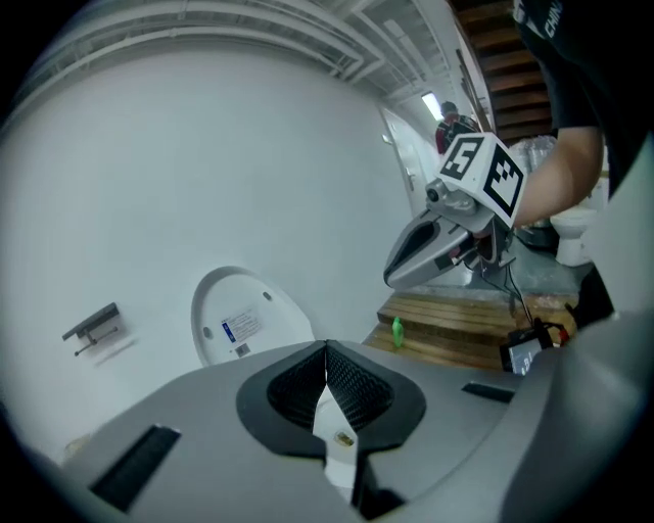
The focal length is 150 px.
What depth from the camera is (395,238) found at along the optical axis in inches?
58.69

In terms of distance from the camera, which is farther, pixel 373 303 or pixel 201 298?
pixel 373 303

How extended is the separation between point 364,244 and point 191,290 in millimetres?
1074

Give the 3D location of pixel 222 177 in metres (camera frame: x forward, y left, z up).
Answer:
(0.555, 0.478, 0.378)

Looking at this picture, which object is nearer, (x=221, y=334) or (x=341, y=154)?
(x=221, y=334)

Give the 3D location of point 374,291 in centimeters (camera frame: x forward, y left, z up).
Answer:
(123.8, -36.7, -24.4)

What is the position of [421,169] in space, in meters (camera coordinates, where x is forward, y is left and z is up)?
(2.189, -1.563, 1.597)

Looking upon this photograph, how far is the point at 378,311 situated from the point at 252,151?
1.43 m

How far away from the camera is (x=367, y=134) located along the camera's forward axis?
126.0 cm

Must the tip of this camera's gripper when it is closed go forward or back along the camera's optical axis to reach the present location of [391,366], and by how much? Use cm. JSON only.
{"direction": "back", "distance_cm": 3.8}

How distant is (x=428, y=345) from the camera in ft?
2.87

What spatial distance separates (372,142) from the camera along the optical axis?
1.30 m

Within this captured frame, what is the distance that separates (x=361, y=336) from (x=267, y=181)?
121.9 cm

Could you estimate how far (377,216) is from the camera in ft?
4.20

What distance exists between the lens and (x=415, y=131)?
2.33m

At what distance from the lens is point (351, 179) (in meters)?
1.08

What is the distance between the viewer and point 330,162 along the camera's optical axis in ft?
3.13

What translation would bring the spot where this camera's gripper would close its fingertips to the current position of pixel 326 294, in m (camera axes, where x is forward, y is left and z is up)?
(0.809, 0.029, -0.143)

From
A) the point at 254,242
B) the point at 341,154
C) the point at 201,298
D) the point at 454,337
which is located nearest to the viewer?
the point at 201,298

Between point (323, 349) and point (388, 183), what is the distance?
171.4 cm

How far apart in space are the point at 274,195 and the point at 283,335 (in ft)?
2.18

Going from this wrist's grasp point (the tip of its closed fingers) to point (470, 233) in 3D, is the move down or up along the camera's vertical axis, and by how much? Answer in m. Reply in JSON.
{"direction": "up", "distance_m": 0.080}

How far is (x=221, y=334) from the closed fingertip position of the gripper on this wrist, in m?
0.58

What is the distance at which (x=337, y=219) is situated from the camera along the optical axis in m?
0.98

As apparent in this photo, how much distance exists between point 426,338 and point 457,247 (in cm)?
113.5

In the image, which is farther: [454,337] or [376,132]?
[376,132]

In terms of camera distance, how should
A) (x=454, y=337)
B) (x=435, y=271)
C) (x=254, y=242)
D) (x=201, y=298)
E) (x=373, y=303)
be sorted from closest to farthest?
(x=435, y=271) < (x=201, y=298) < (x=254, y=242) < (x=454, y=337) < (x=373, y=303)
